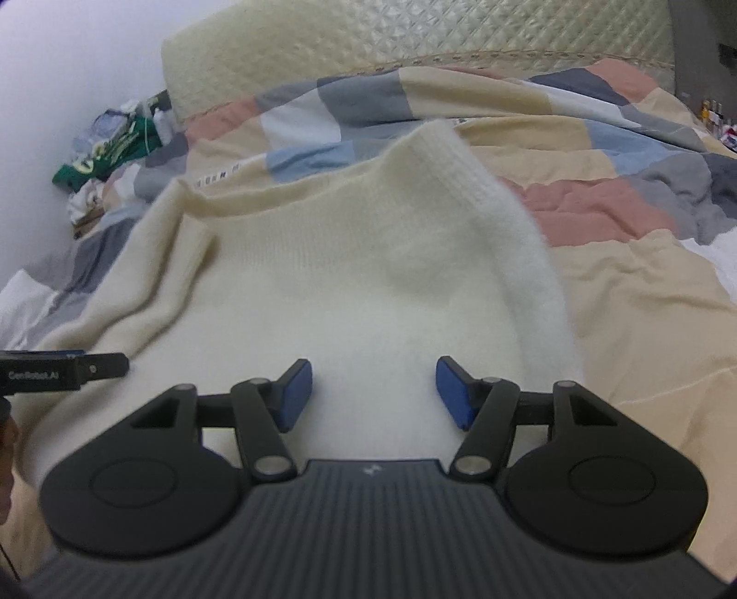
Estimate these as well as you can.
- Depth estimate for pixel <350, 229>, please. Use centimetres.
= 21.3
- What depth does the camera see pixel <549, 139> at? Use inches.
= 18.3
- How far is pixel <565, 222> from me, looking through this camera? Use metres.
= 0.313
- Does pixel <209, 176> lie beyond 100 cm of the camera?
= no
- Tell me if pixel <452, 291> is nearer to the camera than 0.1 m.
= no
